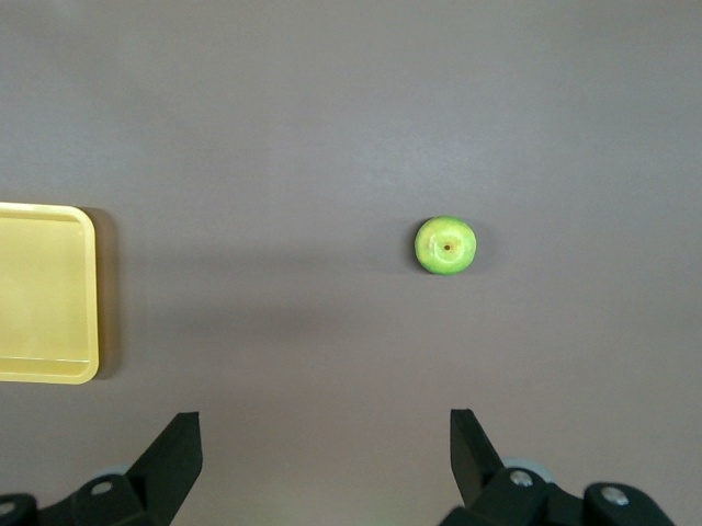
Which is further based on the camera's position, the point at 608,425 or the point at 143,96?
the point at 608,425

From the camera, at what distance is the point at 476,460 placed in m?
0.115

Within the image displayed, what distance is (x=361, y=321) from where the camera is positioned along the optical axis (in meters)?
0.641

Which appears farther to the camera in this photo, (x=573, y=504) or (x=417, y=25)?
(x=417, y=25)

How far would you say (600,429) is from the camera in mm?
668

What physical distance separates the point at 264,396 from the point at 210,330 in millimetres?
133

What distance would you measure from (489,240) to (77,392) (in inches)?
26.63

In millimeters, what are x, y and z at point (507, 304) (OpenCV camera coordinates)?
(231, 59, 637)

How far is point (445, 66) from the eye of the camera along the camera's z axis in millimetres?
584

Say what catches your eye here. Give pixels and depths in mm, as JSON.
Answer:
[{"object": "apple", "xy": [445, 246], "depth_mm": 565}, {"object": "tray", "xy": [44, 293], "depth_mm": 630}]

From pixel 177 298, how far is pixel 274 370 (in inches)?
7.22

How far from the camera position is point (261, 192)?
2.007 ft

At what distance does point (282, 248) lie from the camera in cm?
62.4

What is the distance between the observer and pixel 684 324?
641 millimetres

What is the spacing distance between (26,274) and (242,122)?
0.396 meters

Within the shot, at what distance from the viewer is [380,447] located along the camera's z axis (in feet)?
2.207

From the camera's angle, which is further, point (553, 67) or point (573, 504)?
point (553, 67)

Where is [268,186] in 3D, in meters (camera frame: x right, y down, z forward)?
(-0.123, -0.112, 0.610)
